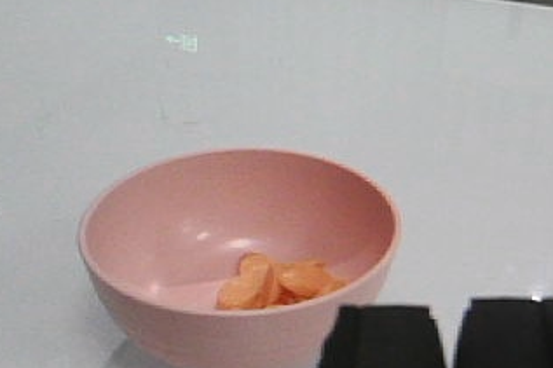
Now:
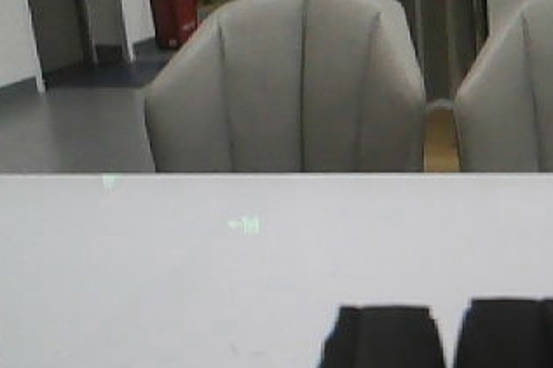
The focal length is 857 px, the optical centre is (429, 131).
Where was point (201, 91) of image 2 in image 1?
out of view
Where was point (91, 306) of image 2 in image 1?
[12, 56]
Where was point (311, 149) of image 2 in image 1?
out of view
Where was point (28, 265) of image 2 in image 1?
out of view
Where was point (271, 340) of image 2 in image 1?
[204, 114]
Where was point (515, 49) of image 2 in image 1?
out of view
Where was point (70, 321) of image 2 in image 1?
out of view
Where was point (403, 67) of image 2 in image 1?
out of view
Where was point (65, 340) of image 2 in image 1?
out of view
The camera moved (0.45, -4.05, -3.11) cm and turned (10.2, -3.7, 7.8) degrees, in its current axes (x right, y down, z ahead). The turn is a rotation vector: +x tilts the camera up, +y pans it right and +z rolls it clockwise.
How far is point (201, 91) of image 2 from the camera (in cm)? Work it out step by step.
Same point in image 1: out of view, so can't triangulate
Depth ≈ 145.4 cm
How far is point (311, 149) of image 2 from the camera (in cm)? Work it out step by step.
Same point in image 1: out of view, so can't triangulate
Depth ≈ 150.1 cm
